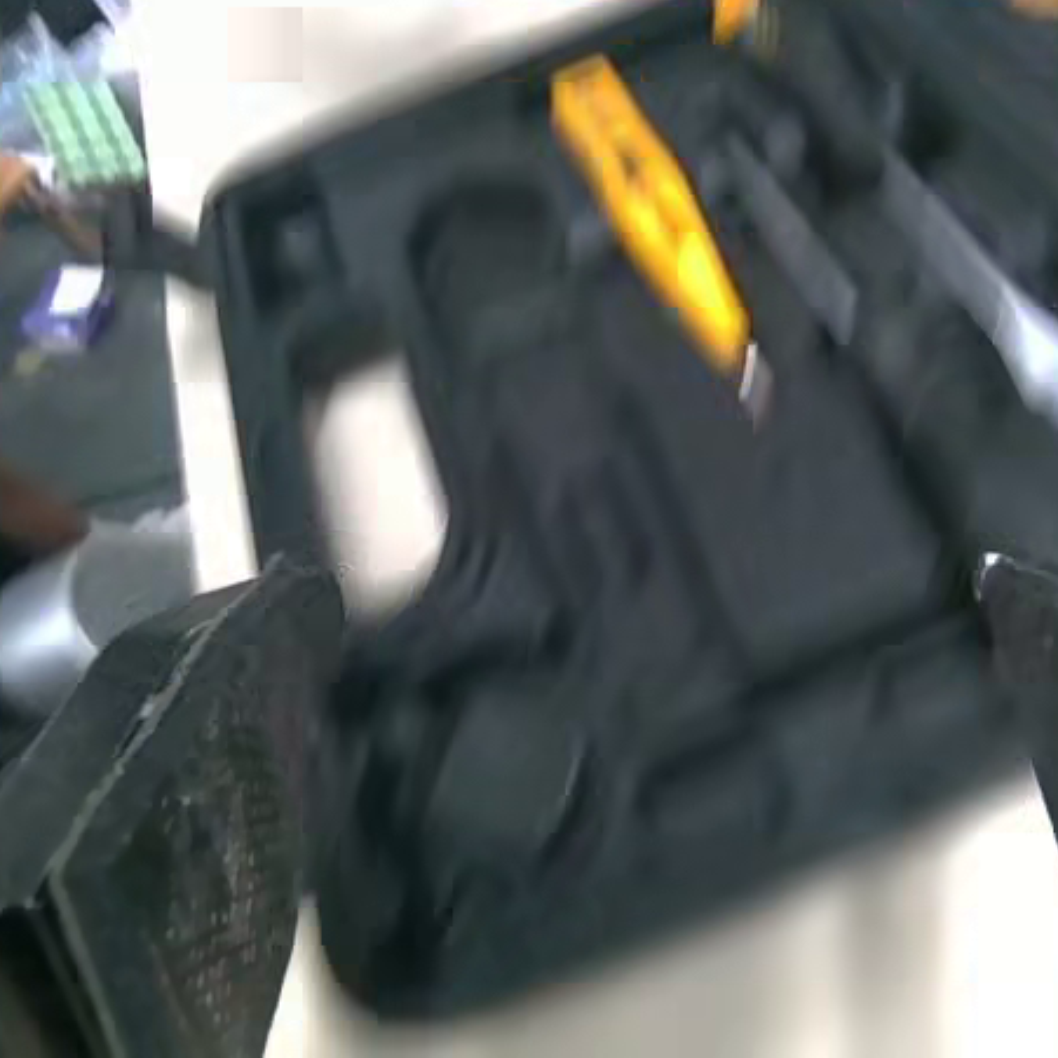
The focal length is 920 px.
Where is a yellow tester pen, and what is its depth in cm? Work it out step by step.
Pixel: (641, 188)
Edges: (632, 257), (703, 217)
Size in pixels = sqrt((703 - 632)**2 + (257 - 217)**2) = 81 px
Actual size ~ 2.0 cm
Distance from the camera = focal length * actual size / size in pixels = 920 * 2.0 / 81 = 22.7 cm
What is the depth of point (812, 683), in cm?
16.1
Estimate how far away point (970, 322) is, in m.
0.190
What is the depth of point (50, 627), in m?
0.338
